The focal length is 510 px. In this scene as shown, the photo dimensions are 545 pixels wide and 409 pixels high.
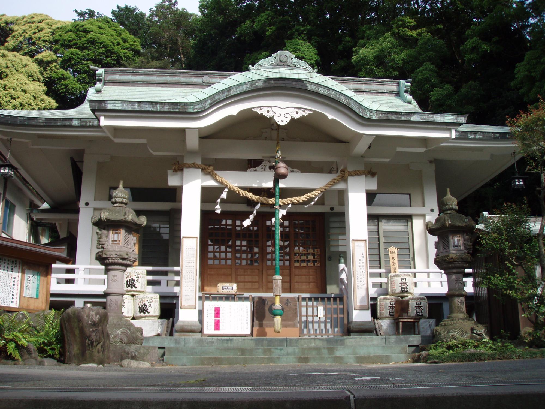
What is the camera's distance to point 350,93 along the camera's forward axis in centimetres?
1102

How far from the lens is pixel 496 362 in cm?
668

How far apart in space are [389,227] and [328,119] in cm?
399

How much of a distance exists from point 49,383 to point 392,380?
9.40ft

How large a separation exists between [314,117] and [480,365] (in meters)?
6.52

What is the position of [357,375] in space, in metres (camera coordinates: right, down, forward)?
(0.87, 1.77, 5.32)

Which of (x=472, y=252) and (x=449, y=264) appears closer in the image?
(x=449, y=264)

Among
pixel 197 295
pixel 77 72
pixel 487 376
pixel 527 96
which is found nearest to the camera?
pixel 487 376

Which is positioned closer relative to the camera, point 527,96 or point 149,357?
point 149,357

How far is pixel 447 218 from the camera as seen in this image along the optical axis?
9133 millimetres

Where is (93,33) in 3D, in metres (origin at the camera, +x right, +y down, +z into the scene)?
(-10.79, -10.29, 31.00)

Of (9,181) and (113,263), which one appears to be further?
(9,181)

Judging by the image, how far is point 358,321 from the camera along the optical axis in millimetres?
10422

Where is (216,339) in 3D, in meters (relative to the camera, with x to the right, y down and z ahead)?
(-0.96, 2.30, 8.78)

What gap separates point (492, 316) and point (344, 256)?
448cm

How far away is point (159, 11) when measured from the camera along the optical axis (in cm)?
3828

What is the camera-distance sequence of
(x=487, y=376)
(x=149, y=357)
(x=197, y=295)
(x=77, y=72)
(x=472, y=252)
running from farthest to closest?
(x=77, y=72)
(x=472, y=252)
(x=197, y=295)
(x=149, y=357)
(x=487, y=376)

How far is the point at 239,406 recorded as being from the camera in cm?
319

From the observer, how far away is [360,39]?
25.1 m

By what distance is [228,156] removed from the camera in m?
11.5

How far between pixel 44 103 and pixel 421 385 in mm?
26421

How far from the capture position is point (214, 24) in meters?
29.7

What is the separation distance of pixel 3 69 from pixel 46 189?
13.5 meters
